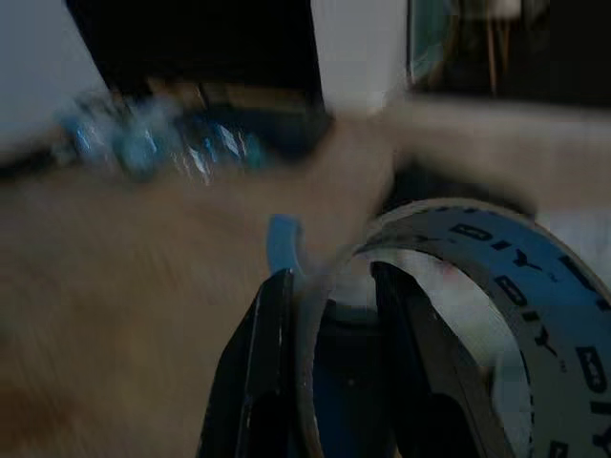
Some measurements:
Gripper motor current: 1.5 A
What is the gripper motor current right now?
1.5 A
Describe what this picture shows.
A dark gripper is holding the edge of a roll of tape with lettering on its inside, above a blurry brown surface with some shiny bluish plastic-looking items in the background.
Is the tape roll at column 497, row 286 located more distant from the camera compared to point column 37, row 340?
nope
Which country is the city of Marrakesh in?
Marrakesh is in Morocco.
Which lies at the greater depth: point column 315, row 197 or point column 339, row 131?
point column 339, row 131
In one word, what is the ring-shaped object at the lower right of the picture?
Tape
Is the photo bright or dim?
The photo is dim, with the whole scene looking dark.
